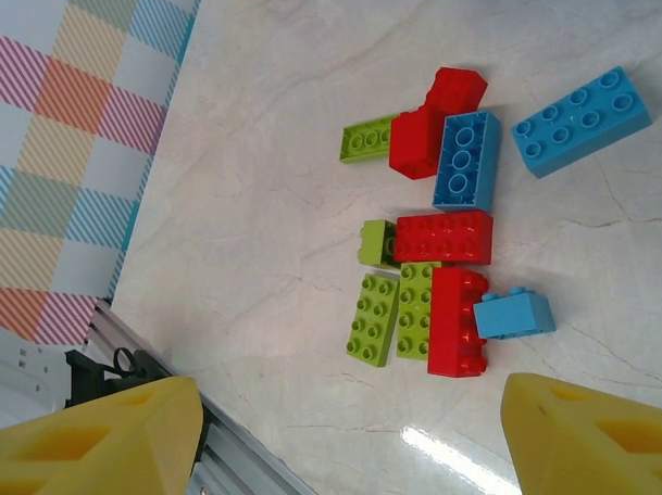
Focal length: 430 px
Q1. Would the light blue brick located at <604, 110> have to move rightward in the picture to reach its centre?
A1. no

Q2. After a left-right flip of the image, is the green brick located at <375, 316> to the right or left of the light blue brick located at <604, 110>?
A2. right

